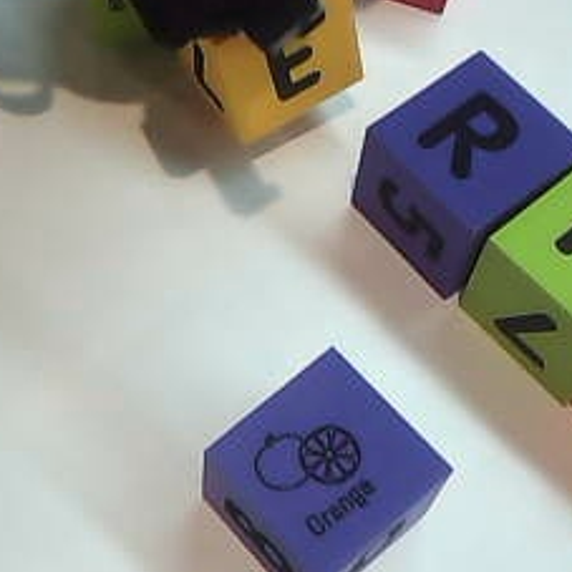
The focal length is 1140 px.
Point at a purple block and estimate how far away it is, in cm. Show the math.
Pixel: (323, 472)
Edges: (261, 405), (385, 548)
Size in pixels = sqrt((385 - 261)^2 + (548 - 405)^2) = 189 px
Physical size: about 5.3 cm
Depth = focal length * physical size / size in pixels = 1140 * 5.3 / 189 = 32.0 cm
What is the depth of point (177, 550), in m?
0.368
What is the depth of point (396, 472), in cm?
32.5
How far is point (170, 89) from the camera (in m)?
0.444
